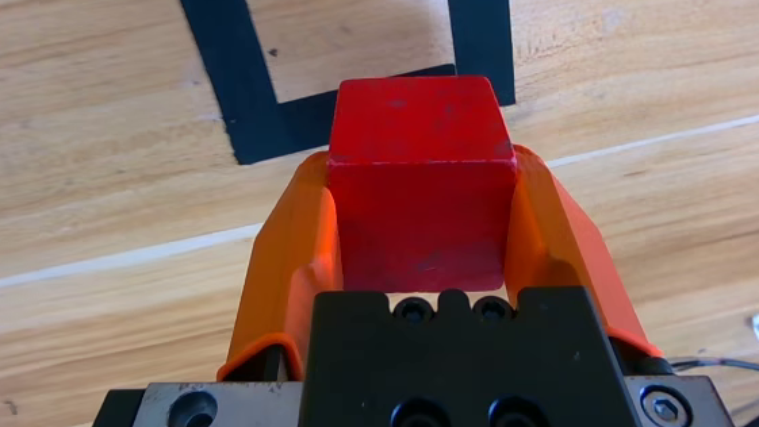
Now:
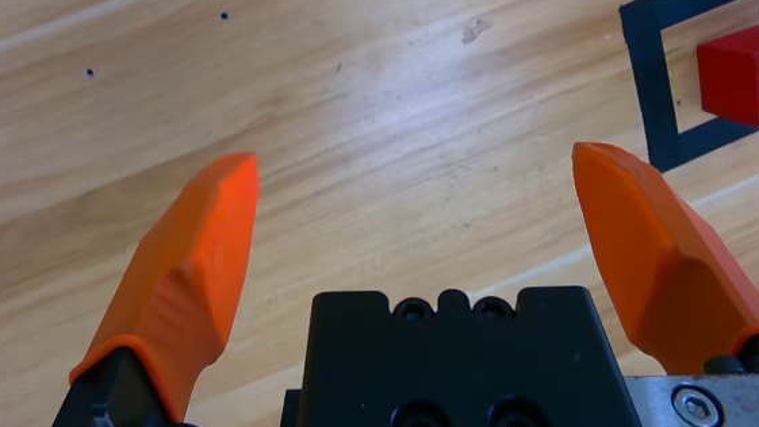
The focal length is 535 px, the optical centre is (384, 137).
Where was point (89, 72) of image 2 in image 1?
out of view
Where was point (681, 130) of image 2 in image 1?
[283, 99]
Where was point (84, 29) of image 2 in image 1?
out of view
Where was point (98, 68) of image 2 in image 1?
out of view
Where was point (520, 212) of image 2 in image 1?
[3, 186]
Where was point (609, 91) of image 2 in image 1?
[129, 11]
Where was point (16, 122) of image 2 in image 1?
out of view
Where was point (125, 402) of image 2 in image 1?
on the gripper
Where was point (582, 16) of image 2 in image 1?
out of view
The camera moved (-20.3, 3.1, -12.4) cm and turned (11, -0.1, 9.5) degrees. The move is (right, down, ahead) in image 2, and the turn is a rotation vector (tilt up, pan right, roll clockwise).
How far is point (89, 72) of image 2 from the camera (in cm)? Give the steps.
Match in image 1: out of view, so can't triangulate
Depth ~ 24.3 cm
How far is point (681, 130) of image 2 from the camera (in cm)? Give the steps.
Match in image 1: (283, 99)
Lens distortion: small
Without the rotation = (283, 99) rotated by (-11, 0.1, -9.5) degrees = (287, 219)
Parallax in x = 287 - 681 = -394 px
Pixels from centre = 287 - 384 = -97 px
Depth = (focal length * move right - pixels from centre * move ahead) / parallax = (535 * (-20.3) - (-97) * (-12.4)) / (-394) = (-10860.5 - 1202.8) / (-394) = -12063.3 / (-394) = 30.6 cm
